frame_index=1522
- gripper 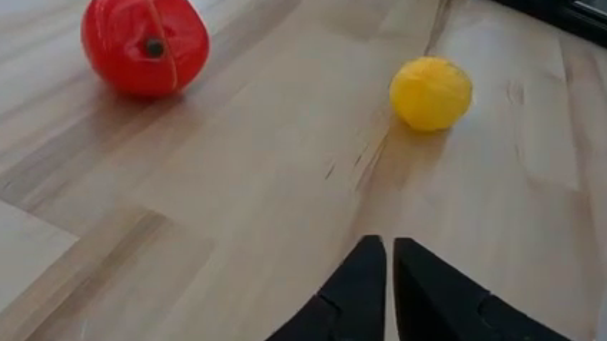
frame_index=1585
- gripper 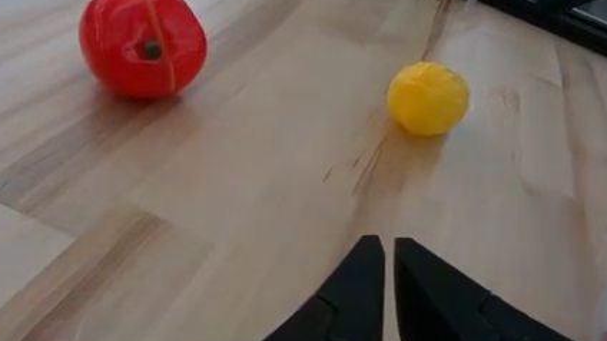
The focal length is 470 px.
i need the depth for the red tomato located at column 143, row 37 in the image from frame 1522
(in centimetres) The red tomato located at column 143, row 37 in the image from frame 1522 lies at roughly 22.8 cm from the camera.
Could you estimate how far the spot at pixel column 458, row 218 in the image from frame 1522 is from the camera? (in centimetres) The depth at the spot at pixel column 458, row 218 in the image from frame 1522 is 24.7 cm.
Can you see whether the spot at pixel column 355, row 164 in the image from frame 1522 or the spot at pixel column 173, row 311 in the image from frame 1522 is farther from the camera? Of the spot at pixel column 355, row 164 in the image from frame 1522 and the spot at pixel column 173, row 311 in the image from frame 1522, the more distant from the viewpoint is the spot at pixel column 355, row 164 in the image from frame 1522.
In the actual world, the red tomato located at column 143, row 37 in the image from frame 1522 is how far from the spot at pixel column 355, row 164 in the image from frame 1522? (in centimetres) The distance of the red tomato located at column 143, row 37 in the image from frame 1522 from the spot at pixel column 355, row 164 in the image from frame 1522 is about 12.4 cm.
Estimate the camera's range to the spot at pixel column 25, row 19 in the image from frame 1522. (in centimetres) The estimated depth of the spot at pixel column 25, row 19 in the image from frame 1522 from the camera is 28.8 cm.
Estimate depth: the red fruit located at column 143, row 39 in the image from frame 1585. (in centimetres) The red fruit located at column 143, row 39 in the image from frame 1585 sits 22.9 cm from the camera.
